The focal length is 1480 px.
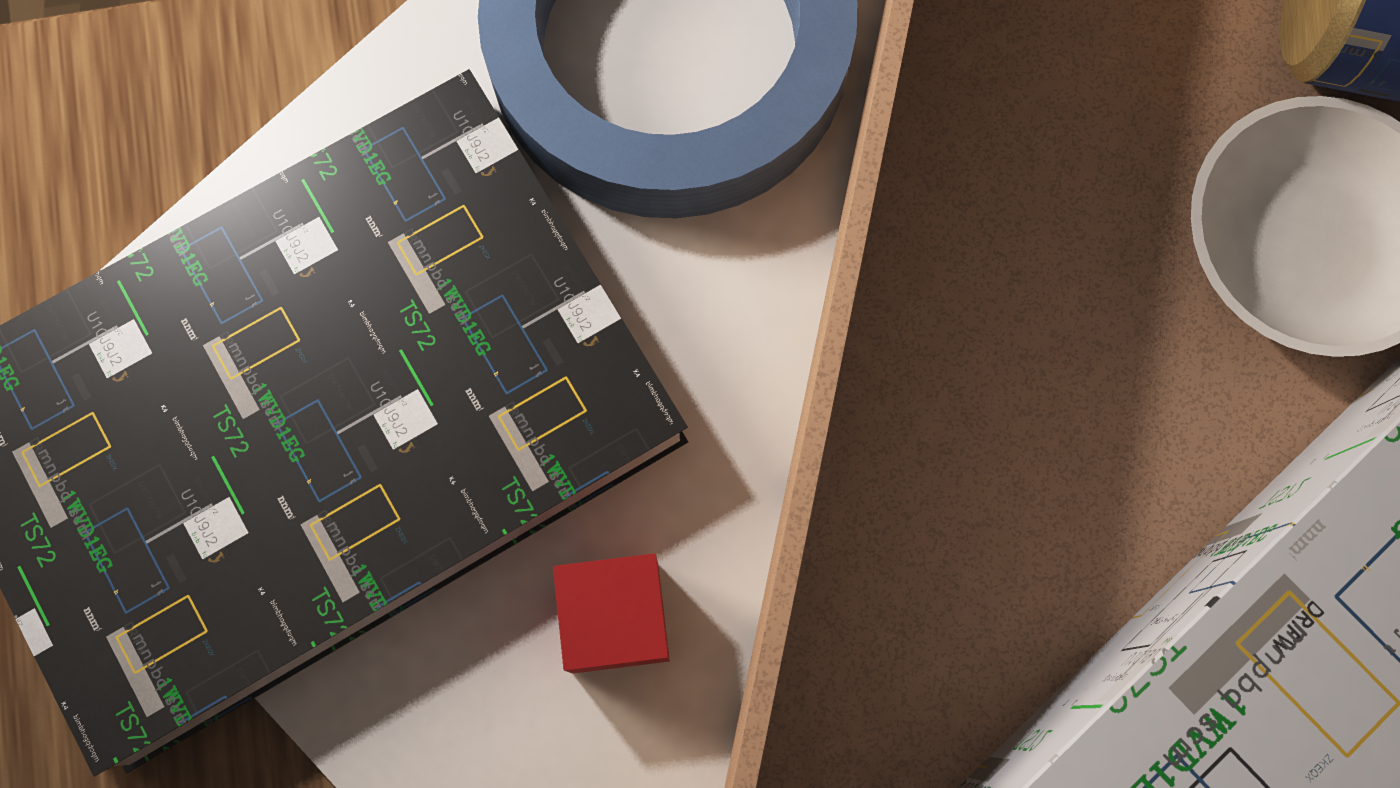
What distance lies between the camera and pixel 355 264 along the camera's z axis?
41.0 centimetres

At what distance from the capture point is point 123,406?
0.401m

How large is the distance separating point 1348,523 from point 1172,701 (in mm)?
60

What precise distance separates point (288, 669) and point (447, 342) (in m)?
0.099

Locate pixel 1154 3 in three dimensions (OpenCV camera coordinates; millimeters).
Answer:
(137, -118, 448)

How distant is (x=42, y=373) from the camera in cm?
40.3

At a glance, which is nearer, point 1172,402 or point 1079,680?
point 1079,680

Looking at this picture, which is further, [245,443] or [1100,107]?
[1100,107]

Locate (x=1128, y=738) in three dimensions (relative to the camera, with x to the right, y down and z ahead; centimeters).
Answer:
(9.7, 7.8, 33.5)

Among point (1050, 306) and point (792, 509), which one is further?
point (1050, 306)

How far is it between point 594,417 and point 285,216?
0.341ft

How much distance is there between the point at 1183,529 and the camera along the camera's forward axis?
41.4 centimetres

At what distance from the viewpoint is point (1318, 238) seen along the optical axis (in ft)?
1.404

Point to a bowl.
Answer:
(1306, 224)

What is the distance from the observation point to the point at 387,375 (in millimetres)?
403

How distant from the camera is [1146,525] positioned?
1.359 feet

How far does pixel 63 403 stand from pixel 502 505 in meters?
0.123

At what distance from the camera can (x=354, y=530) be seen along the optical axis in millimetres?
394

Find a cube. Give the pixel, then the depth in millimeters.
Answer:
(610, 613), 385 millimeters
